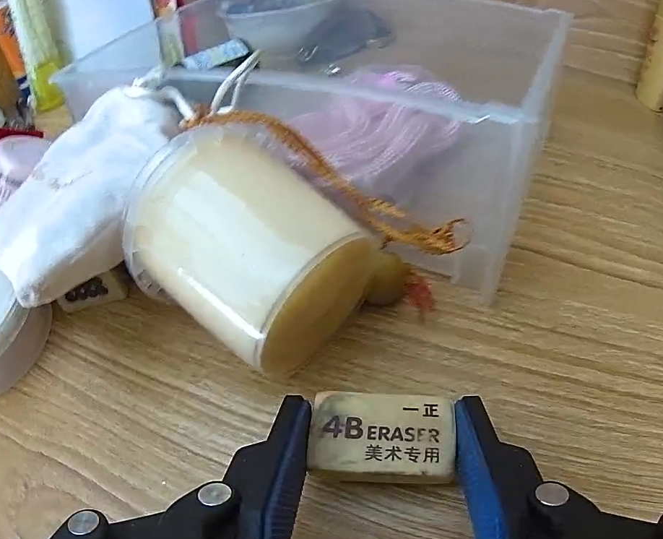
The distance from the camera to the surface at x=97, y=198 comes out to 0.13 metres.
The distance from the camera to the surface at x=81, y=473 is 0.13 metres.
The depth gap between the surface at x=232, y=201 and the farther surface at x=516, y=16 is 0.09 metres.
